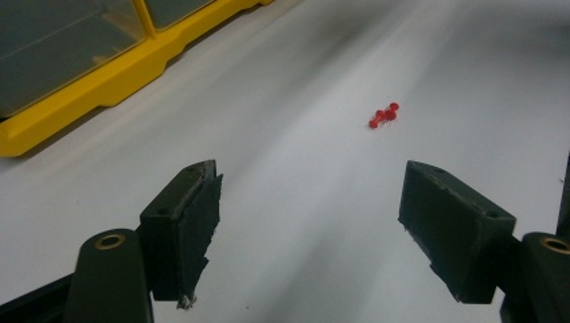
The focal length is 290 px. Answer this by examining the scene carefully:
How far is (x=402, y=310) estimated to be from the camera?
0.15 m

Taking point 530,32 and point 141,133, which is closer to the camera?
point 141,133

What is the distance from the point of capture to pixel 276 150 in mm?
211

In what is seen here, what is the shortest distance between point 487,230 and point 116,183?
20.4 cm

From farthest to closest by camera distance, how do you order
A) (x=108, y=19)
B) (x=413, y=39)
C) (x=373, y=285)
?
(x=413, y=39), (x=108, y=19), (x=373, y=285)

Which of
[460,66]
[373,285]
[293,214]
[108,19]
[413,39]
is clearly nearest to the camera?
[373,285]

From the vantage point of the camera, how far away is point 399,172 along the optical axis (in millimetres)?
202

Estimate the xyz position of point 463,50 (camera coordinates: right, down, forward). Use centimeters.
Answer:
(17.0, -10.6, 27.6)

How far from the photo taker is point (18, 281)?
160mm

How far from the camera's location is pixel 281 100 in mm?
237

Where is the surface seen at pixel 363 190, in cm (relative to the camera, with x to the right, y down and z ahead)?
(5.2, 1.9, 19.4)

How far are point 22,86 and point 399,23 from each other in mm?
322

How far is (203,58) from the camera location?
0.865 feet

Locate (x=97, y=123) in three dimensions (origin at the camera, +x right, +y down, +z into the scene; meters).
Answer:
(-0.144, -0.029, 0.222)

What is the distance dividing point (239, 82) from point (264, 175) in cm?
9.3

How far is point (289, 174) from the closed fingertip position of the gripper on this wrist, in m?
0.09

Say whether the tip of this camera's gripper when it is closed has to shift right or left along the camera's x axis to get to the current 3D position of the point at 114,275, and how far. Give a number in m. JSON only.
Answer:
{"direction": "left", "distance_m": 0.043}

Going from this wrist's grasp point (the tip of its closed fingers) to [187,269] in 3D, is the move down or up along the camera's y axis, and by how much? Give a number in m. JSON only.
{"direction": "down", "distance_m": 0.020}

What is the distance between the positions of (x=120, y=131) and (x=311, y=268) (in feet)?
0.56

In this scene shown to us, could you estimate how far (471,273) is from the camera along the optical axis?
70 mm

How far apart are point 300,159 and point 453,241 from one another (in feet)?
0.45

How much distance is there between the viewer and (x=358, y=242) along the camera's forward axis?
0.574ft

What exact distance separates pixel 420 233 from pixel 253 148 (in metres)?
0.14

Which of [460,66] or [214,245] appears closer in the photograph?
[214,245]

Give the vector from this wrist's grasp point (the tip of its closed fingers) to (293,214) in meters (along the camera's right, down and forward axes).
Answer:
(-0.004, 0.026, 0.071)

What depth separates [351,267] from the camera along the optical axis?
167mm

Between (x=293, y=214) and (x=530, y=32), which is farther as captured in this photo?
(x=530, y=32)
